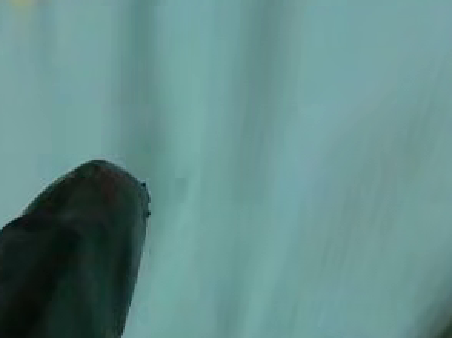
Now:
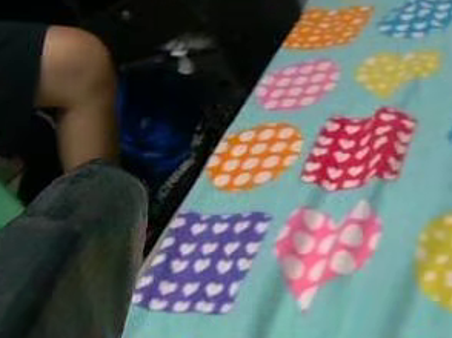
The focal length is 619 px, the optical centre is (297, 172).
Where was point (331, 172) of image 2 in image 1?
out of view
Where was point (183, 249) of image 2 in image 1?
out of view
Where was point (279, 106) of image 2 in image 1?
out of view
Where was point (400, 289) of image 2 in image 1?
out of view
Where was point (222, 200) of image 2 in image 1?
out of view
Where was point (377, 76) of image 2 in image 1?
out of view
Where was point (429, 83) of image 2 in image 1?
out of view
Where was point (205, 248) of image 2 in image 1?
out of view
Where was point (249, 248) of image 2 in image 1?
out of view
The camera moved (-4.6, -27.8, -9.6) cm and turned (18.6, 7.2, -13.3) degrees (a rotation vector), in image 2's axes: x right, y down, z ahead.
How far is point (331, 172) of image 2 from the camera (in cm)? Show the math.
Same point in image 1: out of view, so can't triangulate
Estimated depth ≈ 73.1 cm
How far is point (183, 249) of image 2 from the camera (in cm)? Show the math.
Same point in image 1: out of view, so can't triangulate
Estimated depth ≈ 70.1 cm
